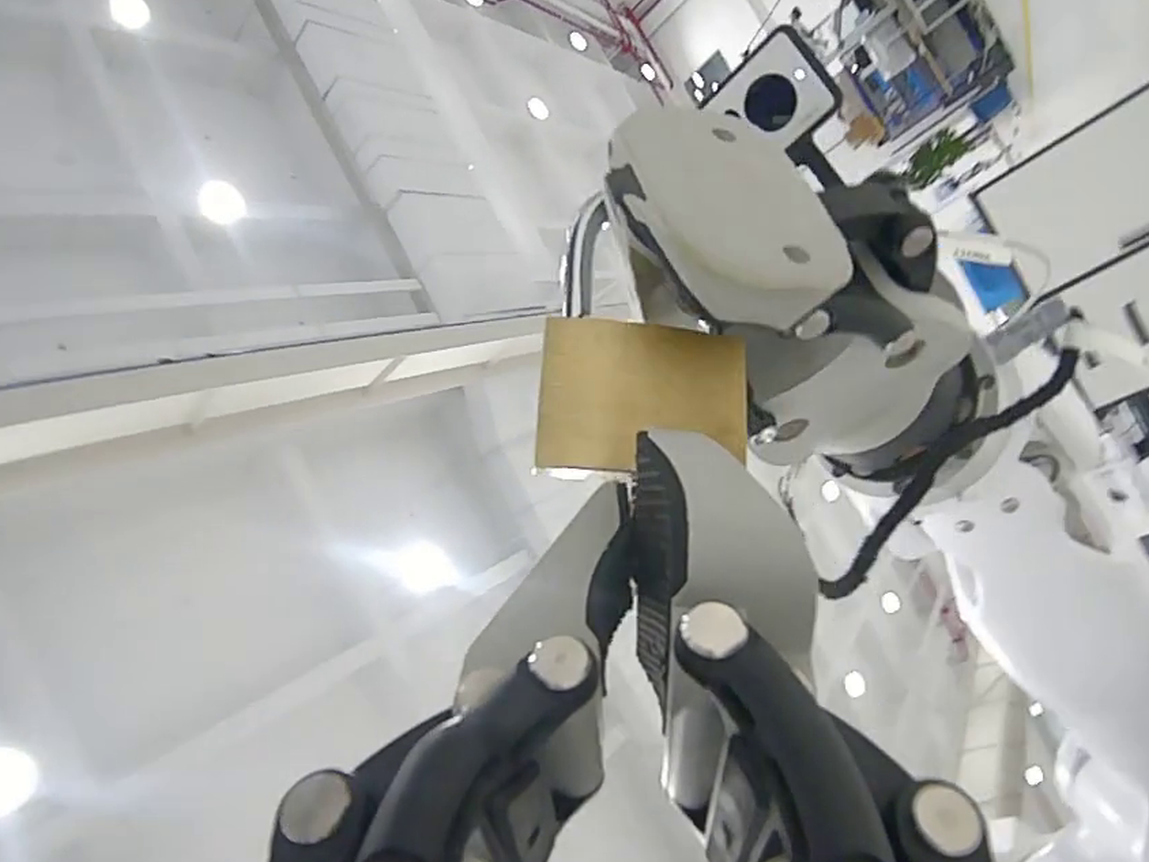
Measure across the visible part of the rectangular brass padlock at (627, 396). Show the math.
True size ~ 4.6 cm
Edge pixels: (539, 391), (747, 404)
Apparent size = sqrt((747 - 539)**2 + (404 - 391)**2) = 208 px
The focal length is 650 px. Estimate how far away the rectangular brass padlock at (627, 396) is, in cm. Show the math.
Distance from the camera = focal length * true size / apparent size = 650 * 4.6 / 208 = 14.4 cm
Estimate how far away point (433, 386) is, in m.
3.950
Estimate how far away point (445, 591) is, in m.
3.514
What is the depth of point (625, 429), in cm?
14.2
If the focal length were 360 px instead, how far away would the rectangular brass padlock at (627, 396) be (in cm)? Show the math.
Distance from the camera = focal length * true size / apparent size = 360 * 4.6 / 208 = 8.0 cm
